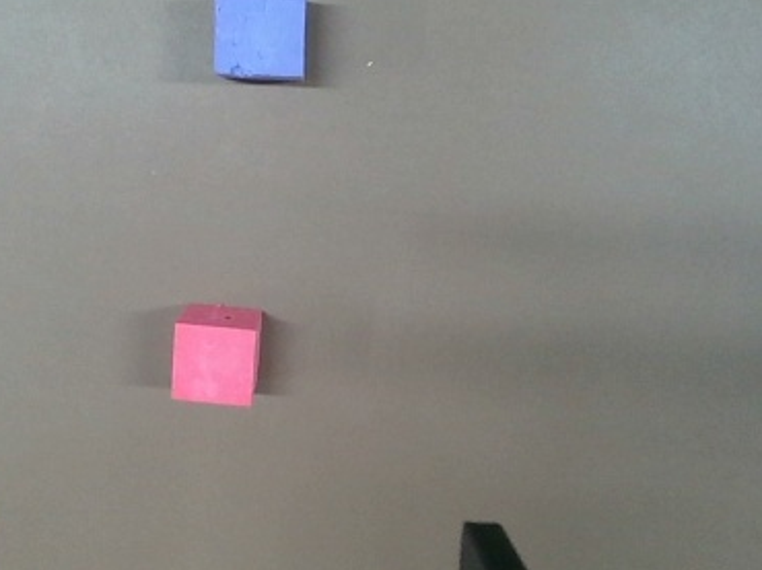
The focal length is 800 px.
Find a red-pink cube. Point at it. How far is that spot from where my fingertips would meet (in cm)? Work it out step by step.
Where the fingertips would meet: pixel (226, 567), depth ≈ 16.4 cm
Red-pink cube: pixel (217, 338), depth ≈ 58.1 cm
Forward = object depth − fingertip depth = 58.1 − 16.4 = 41.7 cm
Right of the fingertips ≈ -3.2 cm
Down from the fingertips ≈ -1.0 cm
Distance = √(forward² + right² + down²) = √(41.7² + (-3.2)² + (-1.0)²) = 41.8 cm
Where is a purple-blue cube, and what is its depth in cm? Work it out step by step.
Pixel: (258, 19)
Opposite edges: (215, 33), (305, 33)
Size in pixels = 305 − 215 = 90 px
Physical size ≈ 6.1 cm
Depth = focal length × physical size ÷ size in pixels = 800 × 6.1 ÷ 90 = 54.2 cm
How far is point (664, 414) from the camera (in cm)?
63.7
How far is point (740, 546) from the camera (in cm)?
65.4
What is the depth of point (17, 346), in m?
0.650
